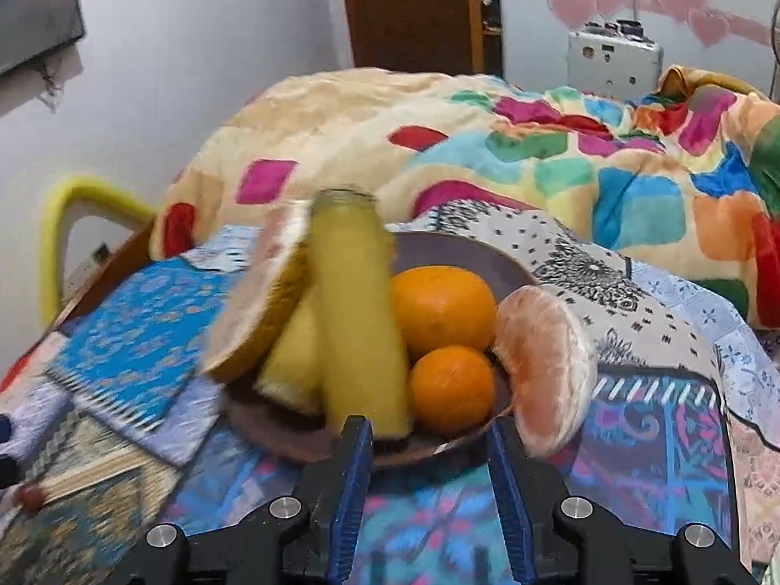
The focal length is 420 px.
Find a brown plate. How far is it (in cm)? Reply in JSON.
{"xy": [287, 434], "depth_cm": 18.9}
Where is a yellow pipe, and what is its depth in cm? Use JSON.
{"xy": [81, 188], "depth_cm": 88.4}
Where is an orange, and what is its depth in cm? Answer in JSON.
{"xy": [451, 386], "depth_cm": 16.9}
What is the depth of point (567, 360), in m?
0.171
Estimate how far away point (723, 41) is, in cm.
115.7
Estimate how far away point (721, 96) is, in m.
0.523
